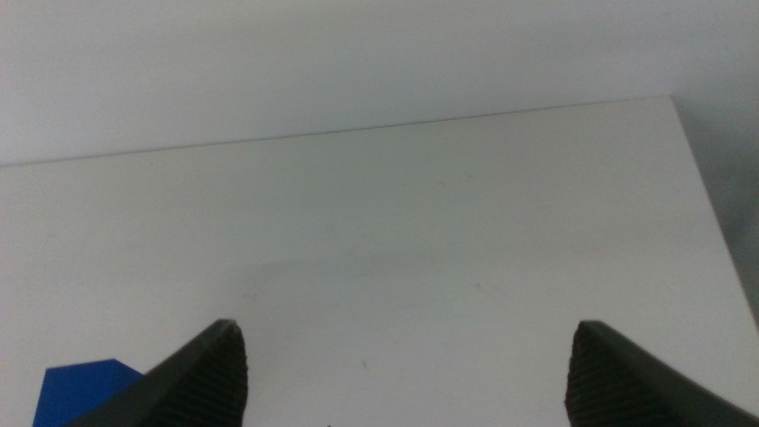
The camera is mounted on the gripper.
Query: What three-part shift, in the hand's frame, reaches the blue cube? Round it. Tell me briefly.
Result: Shift 8 in left, 6 in down and 8 in forward.
